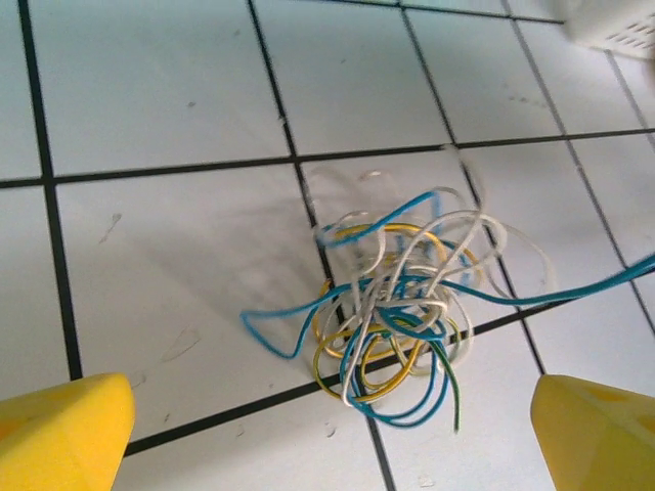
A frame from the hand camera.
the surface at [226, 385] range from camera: 15.1 centimetres
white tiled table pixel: [154, 102]
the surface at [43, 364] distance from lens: 13.2 centimetres
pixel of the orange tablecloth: No orange tablecloth in this image
